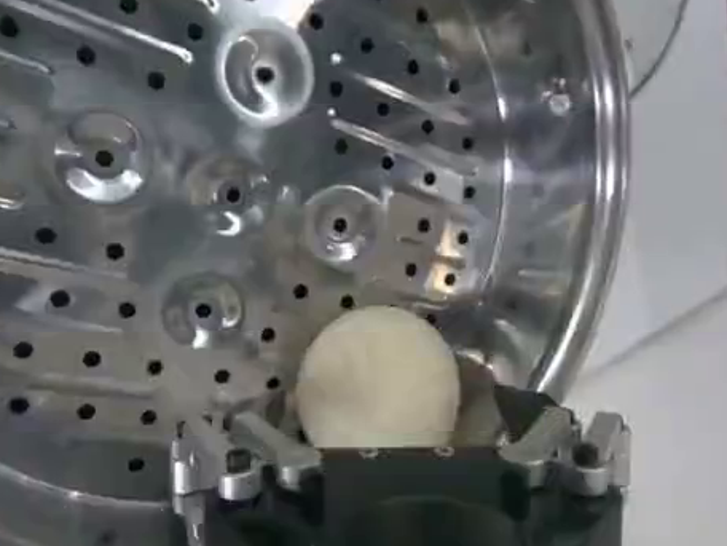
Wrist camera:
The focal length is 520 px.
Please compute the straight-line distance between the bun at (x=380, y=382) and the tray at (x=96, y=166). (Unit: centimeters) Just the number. 14.1
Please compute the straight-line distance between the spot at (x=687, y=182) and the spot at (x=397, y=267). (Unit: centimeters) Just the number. 44.4
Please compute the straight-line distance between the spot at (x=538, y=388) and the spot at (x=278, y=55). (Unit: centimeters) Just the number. 17.8
